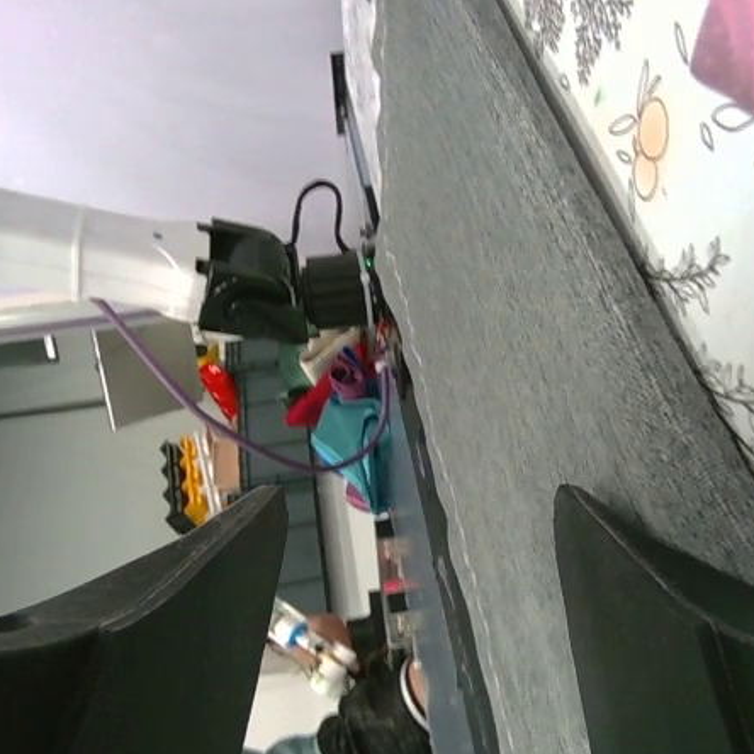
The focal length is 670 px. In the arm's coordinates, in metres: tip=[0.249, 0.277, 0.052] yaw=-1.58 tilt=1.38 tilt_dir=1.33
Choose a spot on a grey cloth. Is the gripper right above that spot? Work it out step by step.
Grey cloth: pixel (554, 379)
Going straight down, the gripper lands at: (591, 475)
Error right in the image ≈ -0.028 m
Error up in the image ≈ 0.008 m
Image right, in the arm's axes = (cos(yaw), sin(yaw)) = (cos(-1.58), sin(-1.58)) = (-0.009, -1.000)
Image up, in the arm's axes = (-sin(yaw), cos(yaw)) = (1.000, -0.009)
Move = error right × image right + error up × image up = -0.028 × (-0.009, -1.000) + 0.008 × (1.000, -0.009) = (0.008, 0.028) m
Goal = tip + move = (0.249, 0.277) + (0.008, 0.028) = (0.257, 0.305) m
Distance to move = √(0.008² + 0.028²) = 0.029 m
Lined up (within 0.02 m)? 0.029 ≥ 0.02, so no
